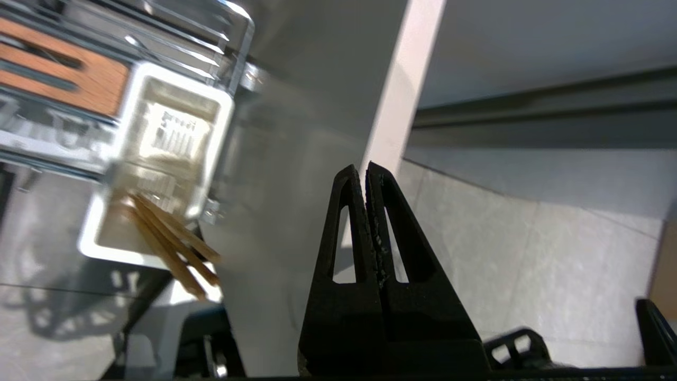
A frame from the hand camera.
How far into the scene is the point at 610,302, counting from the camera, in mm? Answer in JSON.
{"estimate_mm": 1736}
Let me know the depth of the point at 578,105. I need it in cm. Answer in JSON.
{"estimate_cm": 49.1}
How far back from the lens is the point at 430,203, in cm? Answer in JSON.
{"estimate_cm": 122.8}
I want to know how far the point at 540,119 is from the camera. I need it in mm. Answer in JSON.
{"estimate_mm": 555}
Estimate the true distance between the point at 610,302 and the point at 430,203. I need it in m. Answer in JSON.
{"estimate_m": 1.300}
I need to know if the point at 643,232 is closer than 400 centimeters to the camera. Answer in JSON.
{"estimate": true}
